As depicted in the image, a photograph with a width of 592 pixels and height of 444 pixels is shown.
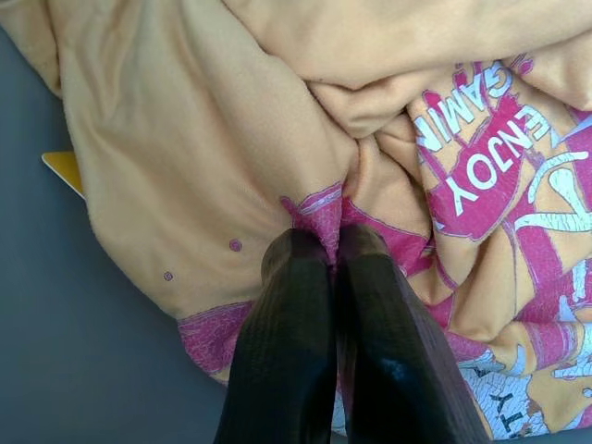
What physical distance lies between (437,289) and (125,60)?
0.113m

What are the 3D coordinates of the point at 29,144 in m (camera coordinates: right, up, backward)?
(-0.077, 0.021, -0.108)

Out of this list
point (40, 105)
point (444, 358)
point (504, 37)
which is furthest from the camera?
point (40, 105)

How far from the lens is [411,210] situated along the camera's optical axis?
3.94 inches

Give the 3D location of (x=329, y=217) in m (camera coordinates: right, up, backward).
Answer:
(0.008, 0.000, -0.095)

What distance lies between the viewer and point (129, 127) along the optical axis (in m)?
0.111

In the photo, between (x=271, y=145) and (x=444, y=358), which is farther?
(x=271, y=145)

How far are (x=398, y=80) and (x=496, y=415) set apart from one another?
0.111 metres

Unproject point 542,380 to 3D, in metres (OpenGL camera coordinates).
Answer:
(0.080, -0.053, -0.122)

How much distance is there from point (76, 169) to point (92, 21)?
0.042 meters

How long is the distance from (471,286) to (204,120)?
86 millimetres

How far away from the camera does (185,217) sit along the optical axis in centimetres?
10.9

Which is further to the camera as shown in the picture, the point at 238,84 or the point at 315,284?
the point at 238,84

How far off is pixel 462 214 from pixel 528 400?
2.98 inches

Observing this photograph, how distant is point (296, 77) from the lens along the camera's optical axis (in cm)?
9.0

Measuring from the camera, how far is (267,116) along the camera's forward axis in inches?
3.57

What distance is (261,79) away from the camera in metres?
0.092

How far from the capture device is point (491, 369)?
0.111 metres

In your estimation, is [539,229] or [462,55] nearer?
[462,55]

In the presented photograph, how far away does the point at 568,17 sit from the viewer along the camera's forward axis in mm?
89

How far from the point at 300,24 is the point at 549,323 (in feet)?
0.375

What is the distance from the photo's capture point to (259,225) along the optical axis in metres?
0.102

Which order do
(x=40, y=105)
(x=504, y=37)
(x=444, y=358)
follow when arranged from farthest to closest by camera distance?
(x=40, y=105) > (x=504, y=37) > (x=444, y=358)
